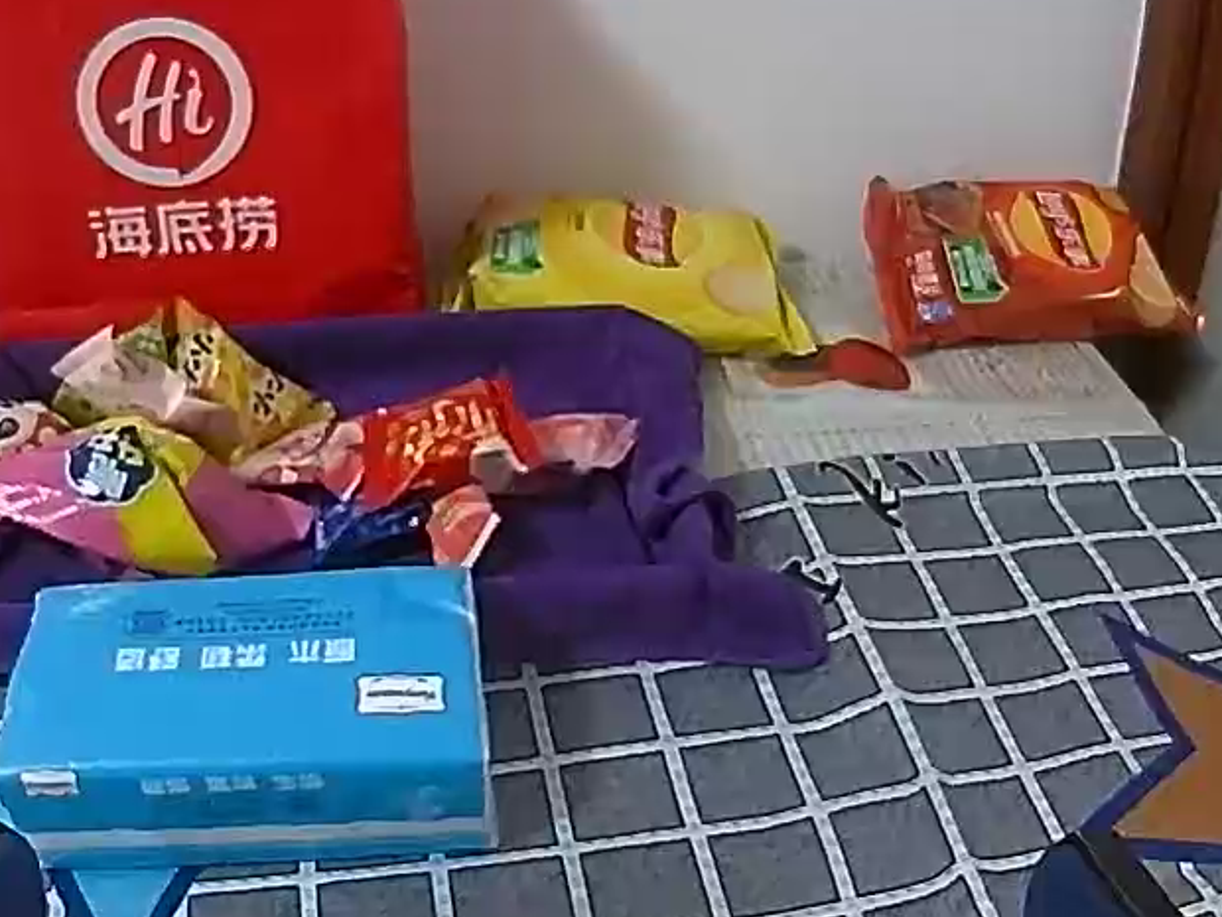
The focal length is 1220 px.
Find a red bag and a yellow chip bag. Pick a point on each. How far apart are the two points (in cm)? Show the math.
Red bag: at (156, 26), depth ≈ 49.5 cm
Yellow chip bag: at (682, 267), depth ≈ 62.4 cm
Offset across the image ≈ 26.1 cm
Depth offset = 62.4 − 49.5 = 12.9 cm
Straight-line distance = √(offset across the image² + depth offset²) = √(26.1² + 12.9²) = 29.1 cm
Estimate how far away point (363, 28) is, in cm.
50.3
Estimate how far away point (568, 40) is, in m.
0.644
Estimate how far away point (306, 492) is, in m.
0.509
